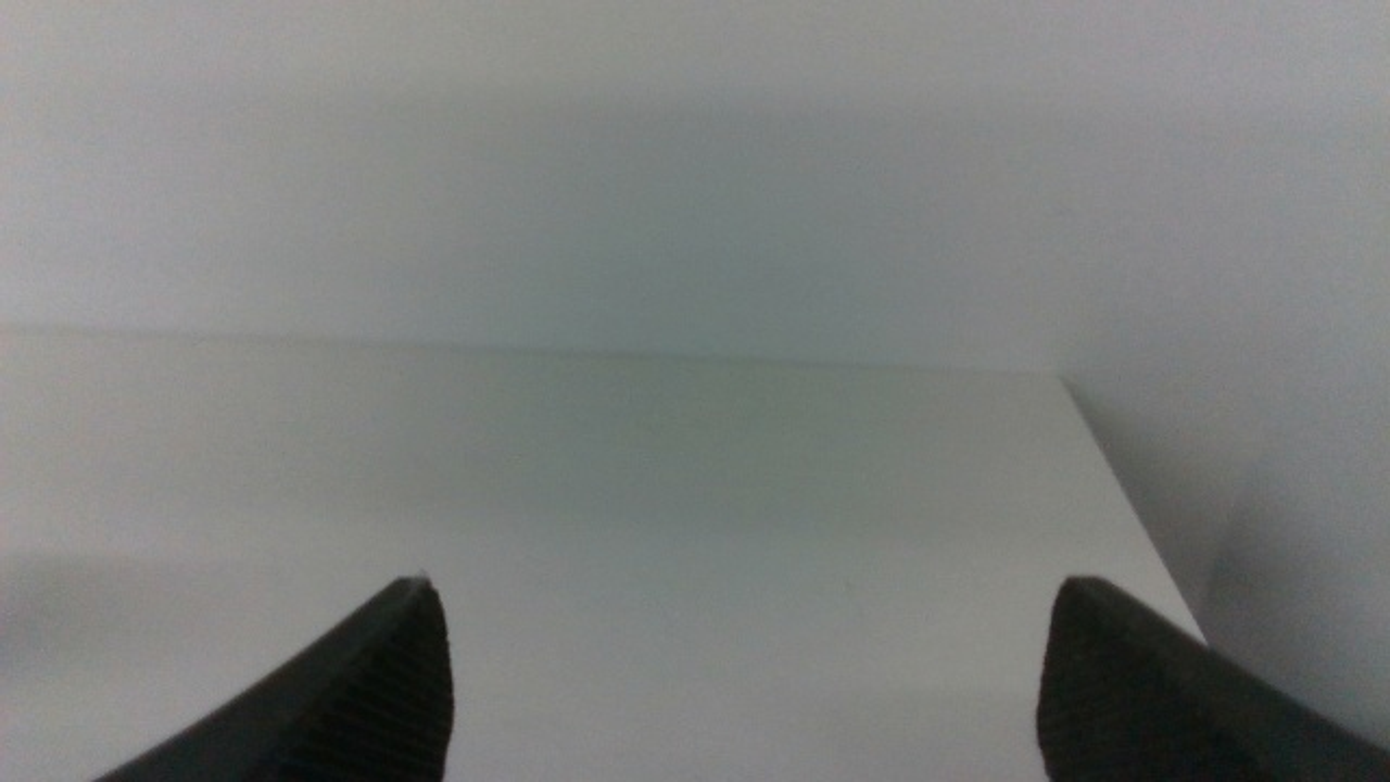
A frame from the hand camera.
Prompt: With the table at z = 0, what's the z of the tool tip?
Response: I'd estimate 0.206 m.

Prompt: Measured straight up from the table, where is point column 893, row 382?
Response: Its height is 0.000 m.

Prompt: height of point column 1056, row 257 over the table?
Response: Its height is 0.090 m.

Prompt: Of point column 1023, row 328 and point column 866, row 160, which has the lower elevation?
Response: It's point column 1023, row 328.

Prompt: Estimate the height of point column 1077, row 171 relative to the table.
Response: Its height is 0.146 m.

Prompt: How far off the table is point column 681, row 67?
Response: It's 0.196 m up.

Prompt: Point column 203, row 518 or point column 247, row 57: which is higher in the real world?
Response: It's point column 247, row 57.

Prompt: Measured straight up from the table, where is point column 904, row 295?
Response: It's 0.059 m up.

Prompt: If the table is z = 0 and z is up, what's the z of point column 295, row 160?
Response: It's 0.130 m up.

